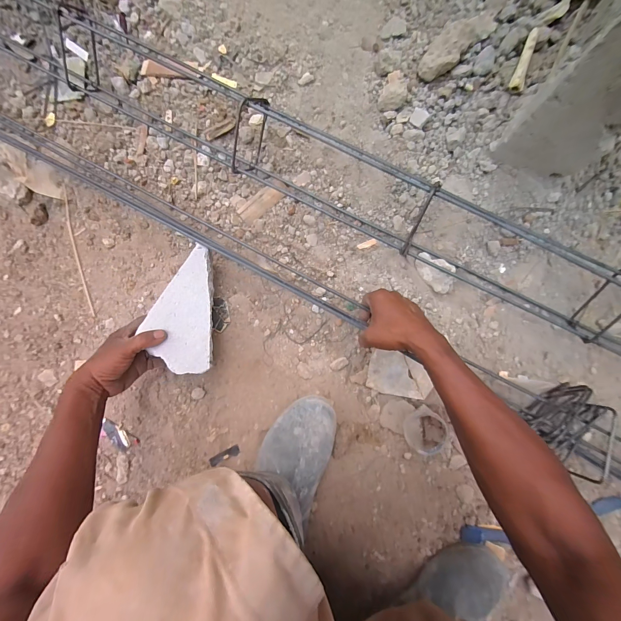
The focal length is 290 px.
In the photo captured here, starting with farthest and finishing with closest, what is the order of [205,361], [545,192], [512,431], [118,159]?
[118,159], [545,192], [205,361], [512,431]

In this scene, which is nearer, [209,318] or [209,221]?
[209,318]

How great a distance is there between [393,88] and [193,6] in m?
0.43

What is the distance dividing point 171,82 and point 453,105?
1.768ft

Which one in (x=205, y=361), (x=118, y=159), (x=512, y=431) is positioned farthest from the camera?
(x=118, y=159)

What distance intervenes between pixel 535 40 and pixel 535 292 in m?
0.43

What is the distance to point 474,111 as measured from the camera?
0.53 meters

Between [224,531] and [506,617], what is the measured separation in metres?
0.66

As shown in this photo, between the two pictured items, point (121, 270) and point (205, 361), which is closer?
point (205, 361)

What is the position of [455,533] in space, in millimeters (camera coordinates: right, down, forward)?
(253, 390, 510)

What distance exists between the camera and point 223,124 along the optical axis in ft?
1.86

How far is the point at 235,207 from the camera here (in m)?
0.56

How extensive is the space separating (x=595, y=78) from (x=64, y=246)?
0.85m

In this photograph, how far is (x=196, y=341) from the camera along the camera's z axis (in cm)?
45.9

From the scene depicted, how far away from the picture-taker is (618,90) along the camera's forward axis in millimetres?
337

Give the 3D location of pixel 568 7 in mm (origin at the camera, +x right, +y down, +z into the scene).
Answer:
(437, -513, 494)

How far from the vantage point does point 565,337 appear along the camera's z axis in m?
0.53

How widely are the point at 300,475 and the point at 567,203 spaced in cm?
65.8

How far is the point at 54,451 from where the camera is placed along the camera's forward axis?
33.8cm

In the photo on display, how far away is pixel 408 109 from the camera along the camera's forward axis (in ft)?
1.78

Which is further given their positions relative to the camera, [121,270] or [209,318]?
[121,270]

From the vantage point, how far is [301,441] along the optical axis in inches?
19.24

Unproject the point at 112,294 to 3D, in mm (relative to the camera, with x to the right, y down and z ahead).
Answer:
(-384, -31, 564)
